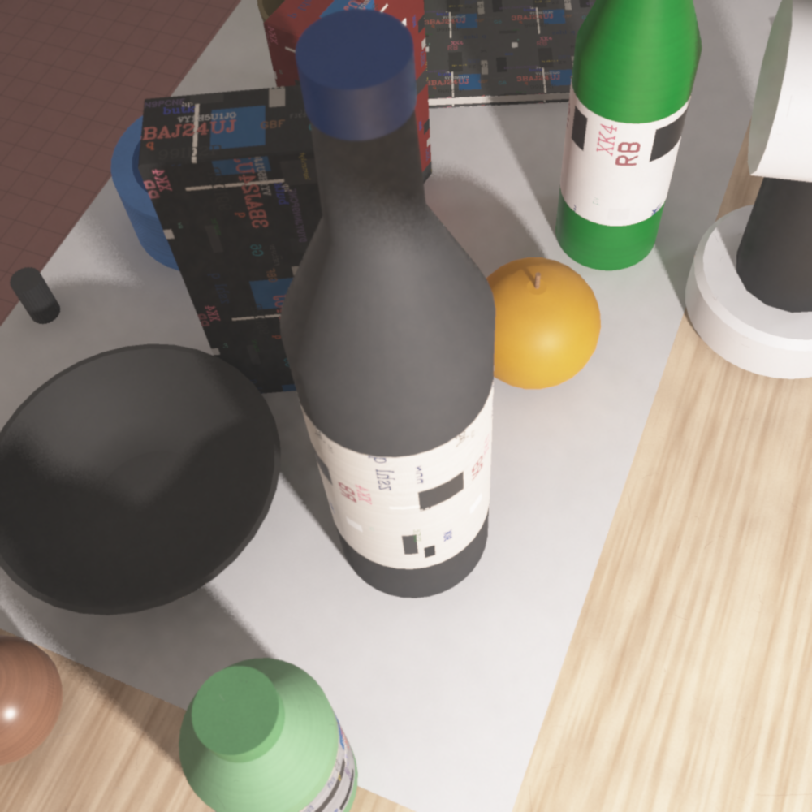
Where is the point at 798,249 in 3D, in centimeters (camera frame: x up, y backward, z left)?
(7.6, -48.5, -19.0)

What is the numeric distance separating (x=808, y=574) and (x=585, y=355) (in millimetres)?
152

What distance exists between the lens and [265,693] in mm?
344

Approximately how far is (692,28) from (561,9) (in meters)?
0.252

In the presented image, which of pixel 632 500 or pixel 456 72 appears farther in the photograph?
pixel 456 72

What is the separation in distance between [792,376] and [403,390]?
294 mm

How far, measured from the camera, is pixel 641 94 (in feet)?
1.551

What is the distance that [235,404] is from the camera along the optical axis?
523 millimetres

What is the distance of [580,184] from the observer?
0.539 metres

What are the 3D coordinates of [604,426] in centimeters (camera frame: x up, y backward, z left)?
(-1.1, -53.5, -10.6)

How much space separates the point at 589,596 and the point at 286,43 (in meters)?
0.304

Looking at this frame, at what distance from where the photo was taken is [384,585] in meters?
0.485

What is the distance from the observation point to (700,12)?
69.6 centimetres

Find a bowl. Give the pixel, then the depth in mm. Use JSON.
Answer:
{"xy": [134, 478], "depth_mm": 531}

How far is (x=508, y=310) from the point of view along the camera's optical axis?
503mm

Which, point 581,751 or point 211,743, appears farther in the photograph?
point 581,751

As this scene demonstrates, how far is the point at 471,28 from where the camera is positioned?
2.256 ft

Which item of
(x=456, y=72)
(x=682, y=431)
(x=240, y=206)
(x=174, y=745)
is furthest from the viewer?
(x=456, y=72)
